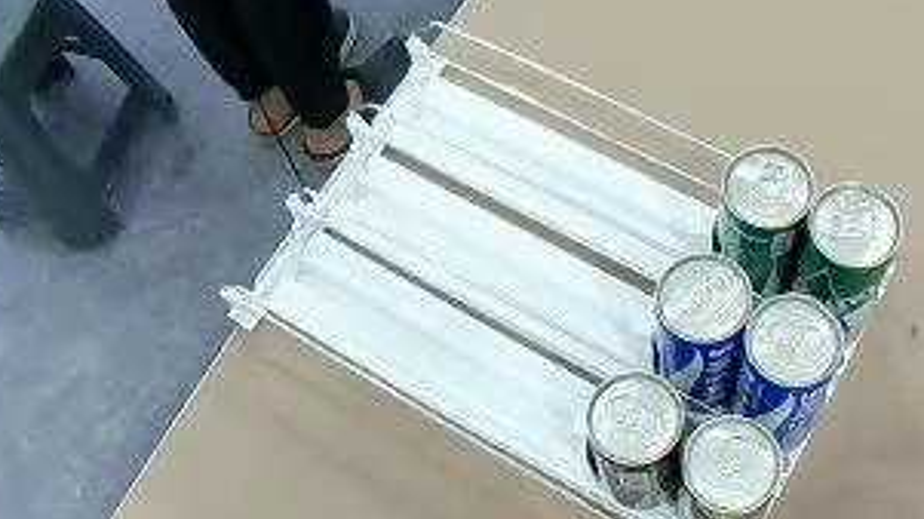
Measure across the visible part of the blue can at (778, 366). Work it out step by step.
Physical size ≈ 4.9 cm
Edge pixels: (744, 352), (829, 387)
Size in the image = √((829 − 744)² + (387 − 352)²) = 92 px
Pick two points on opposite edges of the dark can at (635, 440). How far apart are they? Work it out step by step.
Physical size ≈ 4.8 cm
Edge pixels: (587, 440), (679, 440)
Size in the image = 679 − 587 = 92 px
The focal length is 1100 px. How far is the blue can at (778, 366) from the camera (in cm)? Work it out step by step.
Distance from the camera = focal length × physical size ÷ size in the image = 1100 × 4.9 ÷ 92 = 58.6 cm
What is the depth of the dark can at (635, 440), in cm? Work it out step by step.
Distance from the camera = focal length × physical size ÷ size in the image = 1100 × 4.8 ÷ 92 = 57.4 cm
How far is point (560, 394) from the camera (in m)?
0.701
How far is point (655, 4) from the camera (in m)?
0.830
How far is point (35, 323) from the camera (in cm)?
177.2
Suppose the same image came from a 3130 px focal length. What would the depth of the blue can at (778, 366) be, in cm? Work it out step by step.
Distance from the camera = focal length × physical size ÷ size in the image = 3130 × 4.9 ÷ 92 = 166.7 cm
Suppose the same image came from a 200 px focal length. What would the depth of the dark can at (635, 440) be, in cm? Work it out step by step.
Distance from the camera = focal length × physical size ÷ size in the image = 200 × 4.8 ÷ 92 = 10.4 cm
